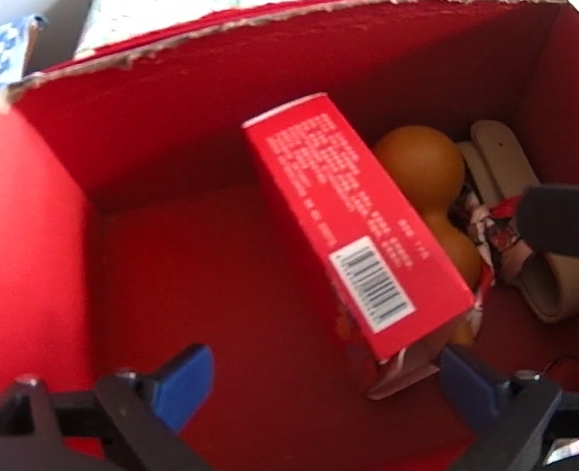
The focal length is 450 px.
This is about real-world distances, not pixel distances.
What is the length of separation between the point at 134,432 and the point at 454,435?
0.700ft

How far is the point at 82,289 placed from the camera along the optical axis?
25.4cm

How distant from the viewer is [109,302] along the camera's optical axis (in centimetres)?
27.6

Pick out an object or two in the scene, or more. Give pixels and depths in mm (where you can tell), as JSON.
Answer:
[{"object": "patterned wrapper", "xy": [492, 227], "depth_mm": 255}, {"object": "open red cardboard box", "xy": [32, 215]}, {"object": "orange peanut-shaped ball", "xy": [418, 157], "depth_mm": 254}, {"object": "red carton", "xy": [348, 227]}]

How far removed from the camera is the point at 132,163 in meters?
0.266

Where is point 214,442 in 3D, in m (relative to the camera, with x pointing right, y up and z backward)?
(-0.044, -0.118, -0.239)

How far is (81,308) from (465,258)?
8.86 inches

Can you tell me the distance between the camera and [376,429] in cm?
23.9

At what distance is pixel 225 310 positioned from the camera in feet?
0.900

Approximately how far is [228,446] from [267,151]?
163 mm

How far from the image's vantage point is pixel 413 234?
17.9 cm

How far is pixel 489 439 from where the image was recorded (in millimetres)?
69

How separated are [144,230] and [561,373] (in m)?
0.287

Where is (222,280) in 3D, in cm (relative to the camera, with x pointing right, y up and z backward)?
(-4.2, -2.8, -28.3)

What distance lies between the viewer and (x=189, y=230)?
0.298 metres
